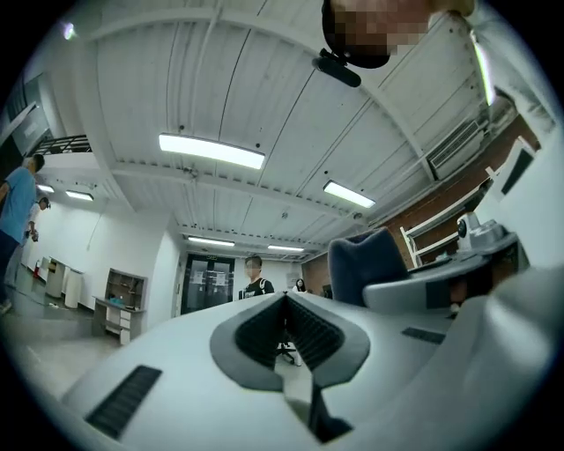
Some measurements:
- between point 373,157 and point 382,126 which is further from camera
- Point 373,157.
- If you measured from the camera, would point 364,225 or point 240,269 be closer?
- Point 364,225.
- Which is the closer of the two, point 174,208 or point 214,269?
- Point 174,208.
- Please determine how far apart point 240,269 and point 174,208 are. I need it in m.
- Approx. 3.08 m.
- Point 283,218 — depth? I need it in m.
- Approx. 3.32 m.
